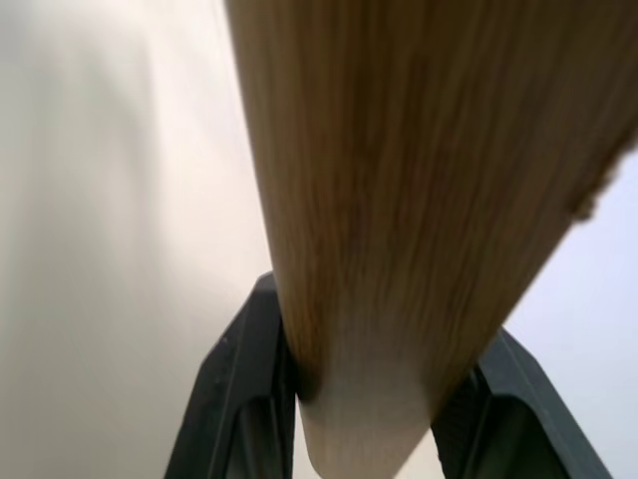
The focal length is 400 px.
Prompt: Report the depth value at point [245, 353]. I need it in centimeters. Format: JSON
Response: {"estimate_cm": 6.3}

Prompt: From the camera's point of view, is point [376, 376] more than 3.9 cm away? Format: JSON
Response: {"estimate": true}

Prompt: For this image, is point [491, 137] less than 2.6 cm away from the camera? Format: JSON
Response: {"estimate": false}

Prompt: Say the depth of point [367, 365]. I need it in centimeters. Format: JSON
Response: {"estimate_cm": 6.1}

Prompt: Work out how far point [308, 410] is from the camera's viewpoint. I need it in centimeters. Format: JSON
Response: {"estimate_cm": 6.9}

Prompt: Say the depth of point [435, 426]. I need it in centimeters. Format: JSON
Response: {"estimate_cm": 6.7}

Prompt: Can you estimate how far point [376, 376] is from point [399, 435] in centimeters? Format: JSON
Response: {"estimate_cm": 1.7}

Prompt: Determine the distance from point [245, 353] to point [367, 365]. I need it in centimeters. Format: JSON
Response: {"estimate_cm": 1.9}

